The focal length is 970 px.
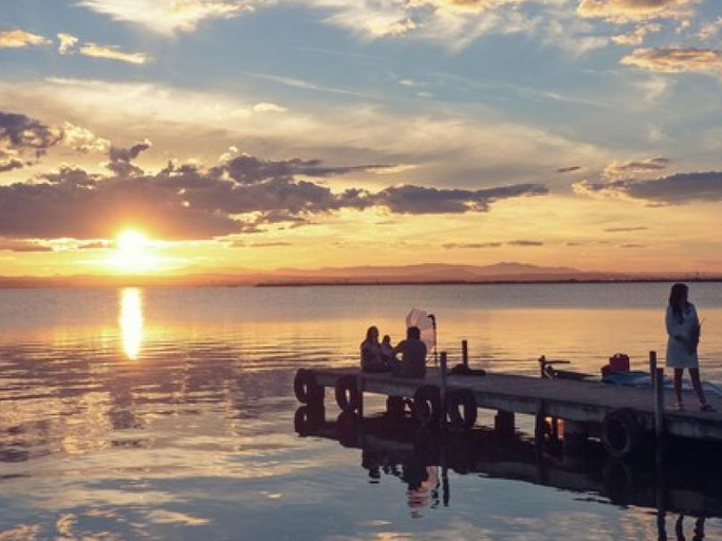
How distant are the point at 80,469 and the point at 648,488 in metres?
12.5

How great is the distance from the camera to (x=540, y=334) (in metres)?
73.6

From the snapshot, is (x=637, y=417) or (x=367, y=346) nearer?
(x=637, y=417)

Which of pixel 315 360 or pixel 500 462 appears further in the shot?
pixel 315 360

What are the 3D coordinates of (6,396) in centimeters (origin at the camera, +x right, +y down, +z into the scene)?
(-1351, 482, 3689)

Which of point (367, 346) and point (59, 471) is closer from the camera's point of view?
point (59, 471)

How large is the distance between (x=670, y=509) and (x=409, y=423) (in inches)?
501

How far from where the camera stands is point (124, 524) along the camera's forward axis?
17.0m

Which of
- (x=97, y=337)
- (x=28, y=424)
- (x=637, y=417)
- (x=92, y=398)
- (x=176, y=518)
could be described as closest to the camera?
(x=176, y=518)

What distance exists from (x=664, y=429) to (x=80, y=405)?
21.3 metres

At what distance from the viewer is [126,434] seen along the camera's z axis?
27.3m

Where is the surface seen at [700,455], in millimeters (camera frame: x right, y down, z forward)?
(7834, 4284, 22488)

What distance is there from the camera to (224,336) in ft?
252

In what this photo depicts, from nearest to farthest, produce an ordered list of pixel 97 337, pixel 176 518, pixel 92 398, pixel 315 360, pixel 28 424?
pixel 176 518 → pixel 28 424 → pixel 92 398 → pixel 315 360 → pixel 97 337

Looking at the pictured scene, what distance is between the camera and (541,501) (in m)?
19.0

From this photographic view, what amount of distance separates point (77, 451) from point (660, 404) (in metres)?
14.3

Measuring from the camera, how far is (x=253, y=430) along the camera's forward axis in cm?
2831

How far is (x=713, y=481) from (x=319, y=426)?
12.5 m

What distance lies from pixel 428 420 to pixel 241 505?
9.76m

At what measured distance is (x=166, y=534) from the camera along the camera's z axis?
1647 cm

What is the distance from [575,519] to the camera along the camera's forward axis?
17.5 m

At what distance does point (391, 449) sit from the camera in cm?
2568

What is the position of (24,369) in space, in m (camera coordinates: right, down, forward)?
(-16.97, 4.99, 48.83)
